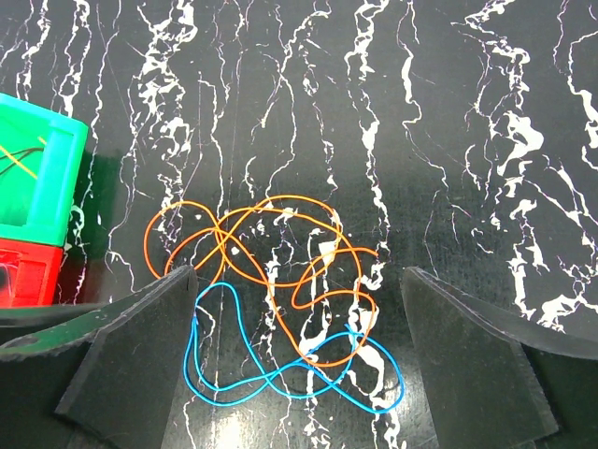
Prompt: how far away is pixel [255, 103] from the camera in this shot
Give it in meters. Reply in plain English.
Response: About 0.352 m.

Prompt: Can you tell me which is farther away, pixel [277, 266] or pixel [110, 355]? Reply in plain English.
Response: That would be pixel [277, 266].

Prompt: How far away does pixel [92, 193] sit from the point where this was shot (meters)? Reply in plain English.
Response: Approximately 0.357 m.

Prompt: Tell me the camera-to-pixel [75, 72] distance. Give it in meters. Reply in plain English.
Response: 0.403 m or so.

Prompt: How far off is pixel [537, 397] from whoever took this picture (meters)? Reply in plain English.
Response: About 0.063 m.

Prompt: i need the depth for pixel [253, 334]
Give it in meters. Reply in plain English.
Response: 0.295 m from the camera.

